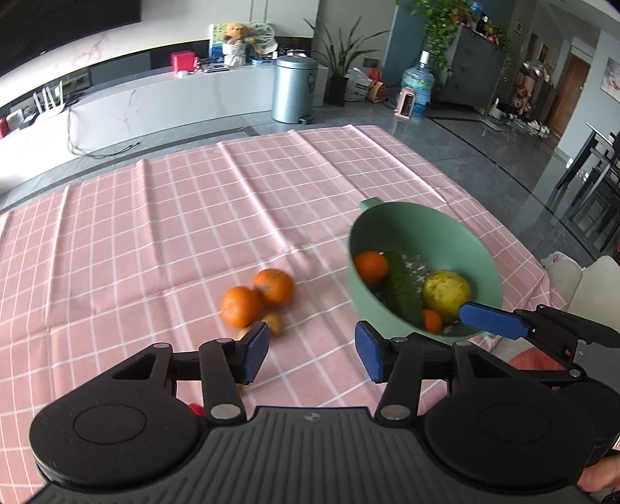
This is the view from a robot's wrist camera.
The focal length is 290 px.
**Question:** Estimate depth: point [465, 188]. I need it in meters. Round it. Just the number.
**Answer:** 1.41

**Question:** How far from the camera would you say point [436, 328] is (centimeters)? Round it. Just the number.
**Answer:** 29

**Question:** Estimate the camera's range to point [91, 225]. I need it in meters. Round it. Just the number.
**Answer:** 0.36

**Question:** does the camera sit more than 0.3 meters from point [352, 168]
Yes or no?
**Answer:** Yes

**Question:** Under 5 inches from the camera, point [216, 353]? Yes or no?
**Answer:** Yes

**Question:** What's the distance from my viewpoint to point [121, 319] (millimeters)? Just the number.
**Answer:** 276

